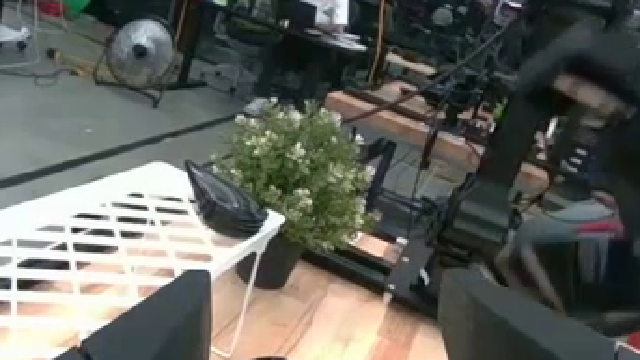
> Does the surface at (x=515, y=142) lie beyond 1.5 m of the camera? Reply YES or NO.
NO
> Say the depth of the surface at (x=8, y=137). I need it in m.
2.930 m
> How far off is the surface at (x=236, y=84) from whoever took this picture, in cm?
483.4 cm
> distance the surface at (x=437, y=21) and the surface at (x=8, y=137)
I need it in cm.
273.9 cm
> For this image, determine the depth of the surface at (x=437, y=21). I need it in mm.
4094 mm
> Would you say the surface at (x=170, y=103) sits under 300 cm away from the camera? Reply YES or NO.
NO
